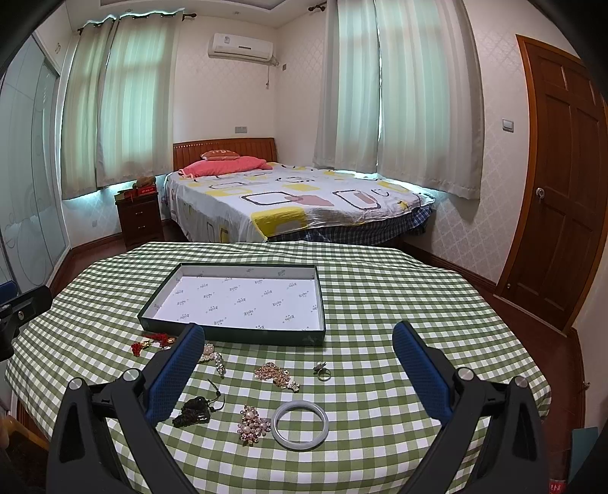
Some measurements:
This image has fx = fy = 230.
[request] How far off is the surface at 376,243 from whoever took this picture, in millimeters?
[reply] 1259 millimeters
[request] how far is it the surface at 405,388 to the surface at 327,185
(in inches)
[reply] 52.4 inches
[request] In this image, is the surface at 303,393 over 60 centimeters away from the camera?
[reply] No
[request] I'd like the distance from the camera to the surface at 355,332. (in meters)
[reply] 0.385 meters
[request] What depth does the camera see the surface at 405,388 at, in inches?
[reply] 10.6 inches
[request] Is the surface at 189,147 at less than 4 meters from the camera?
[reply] Yes
